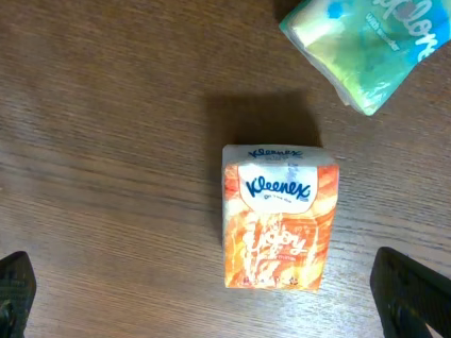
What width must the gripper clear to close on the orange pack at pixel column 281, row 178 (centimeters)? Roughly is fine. 5 centimeters
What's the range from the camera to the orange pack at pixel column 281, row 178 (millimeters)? 154 millimeters
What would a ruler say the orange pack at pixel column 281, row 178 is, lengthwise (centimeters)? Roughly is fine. 7 centimeters
